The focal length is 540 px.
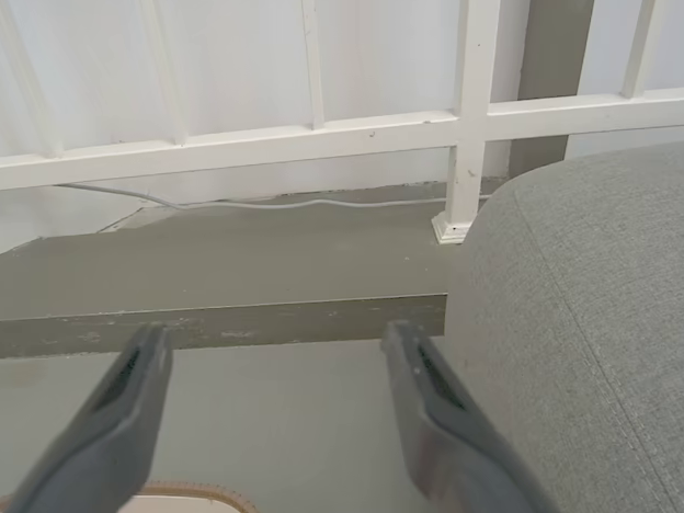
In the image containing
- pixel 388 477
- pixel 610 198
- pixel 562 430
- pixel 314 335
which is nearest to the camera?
pixel 562 430

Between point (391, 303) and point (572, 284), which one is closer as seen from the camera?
point (572, 284)

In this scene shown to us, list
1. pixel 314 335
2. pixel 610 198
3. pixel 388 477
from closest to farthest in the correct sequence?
pixel 610 198 < pixel 388 477 < pixel 314 335

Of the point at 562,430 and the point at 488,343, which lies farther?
the point at 488,343

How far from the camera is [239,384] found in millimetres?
699

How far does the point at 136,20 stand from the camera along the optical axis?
0.862m

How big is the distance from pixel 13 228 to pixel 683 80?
1.087m

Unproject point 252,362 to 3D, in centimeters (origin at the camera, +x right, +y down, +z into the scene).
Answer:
(-12.3, 14.8, 73.3)

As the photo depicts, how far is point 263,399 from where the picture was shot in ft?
2.212

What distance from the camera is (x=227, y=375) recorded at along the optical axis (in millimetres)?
713

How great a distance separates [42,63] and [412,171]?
2.182 feet

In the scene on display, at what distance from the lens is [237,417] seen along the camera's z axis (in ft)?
2.145

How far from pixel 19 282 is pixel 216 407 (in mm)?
424

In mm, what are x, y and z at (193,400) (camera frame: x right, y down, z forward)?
(-194, 190, 678)

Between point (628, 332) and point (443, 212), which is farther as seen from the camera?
point (443, 212)

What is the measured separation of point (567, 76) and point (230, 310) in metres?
0.653

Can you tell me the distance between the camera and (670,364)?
267 millimetres

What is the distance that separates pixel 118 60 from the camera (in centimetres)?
89.5

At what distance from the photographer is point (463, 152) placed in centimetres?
77.3

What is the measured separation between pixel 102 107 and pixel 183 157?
310 mm

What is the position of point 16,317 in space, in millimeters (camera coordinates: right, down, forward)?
(-478, 88, 727)

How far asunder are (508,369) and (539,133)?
0.500m

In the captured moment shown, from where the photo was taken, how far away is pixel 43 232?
3.064 feet
